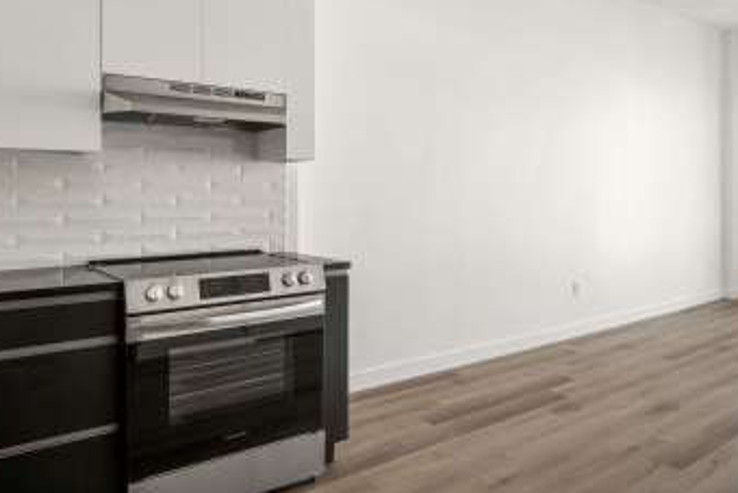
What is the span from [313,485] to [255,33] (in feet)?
6.57

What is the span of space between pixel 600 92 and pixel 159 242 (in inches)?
152

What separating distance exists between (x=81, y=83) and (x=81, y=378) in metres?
1.11

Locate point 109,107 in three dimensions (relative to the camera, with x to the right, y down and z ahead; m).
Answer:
(-1.00, -0.56, 2.62)

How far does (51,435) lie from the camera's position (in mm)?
2340

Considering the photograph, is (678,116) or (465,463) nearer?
(465,463)

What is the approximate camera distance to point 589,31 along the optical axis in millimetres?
5095

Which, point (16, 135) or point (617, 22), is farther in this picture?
point (617, 22)

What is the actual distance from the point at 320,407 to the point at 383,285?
131 centimetres

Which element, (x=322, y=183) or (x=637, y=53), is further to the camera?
(x=637, y=53)

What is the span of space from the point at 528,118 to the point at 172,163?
2.71 m

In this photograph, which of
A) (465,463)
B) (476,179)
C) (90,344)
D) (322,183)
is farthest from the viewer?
(476,179)

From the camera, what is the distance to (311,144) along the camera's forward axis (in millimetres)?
3167

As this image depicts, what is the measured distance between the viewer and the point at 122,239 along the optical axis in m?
3.06

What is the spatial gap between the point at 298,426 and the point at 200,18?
179 cm

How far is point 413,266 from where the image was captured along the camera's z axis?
13.6 feet

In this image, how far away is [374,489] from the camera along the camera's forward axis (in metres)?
2.75

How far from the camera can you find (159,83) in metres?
2.64

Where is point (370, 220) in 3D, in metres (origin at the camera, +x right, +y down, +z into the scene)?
(0.03, -0.18, 3.95)

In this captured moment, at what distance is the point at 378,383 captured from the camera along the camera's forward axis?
4.02 metres

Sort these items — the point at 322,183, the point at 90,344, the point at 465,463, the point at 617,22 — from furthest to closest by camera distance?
the point at 617,22
the point at 322,183
the point at 465,463
the point at 90,344

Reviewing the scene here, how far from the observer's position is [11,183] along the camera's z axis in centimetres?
280

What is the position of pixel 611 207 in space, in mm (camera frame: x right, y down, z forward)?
(2175, -356, 5421)
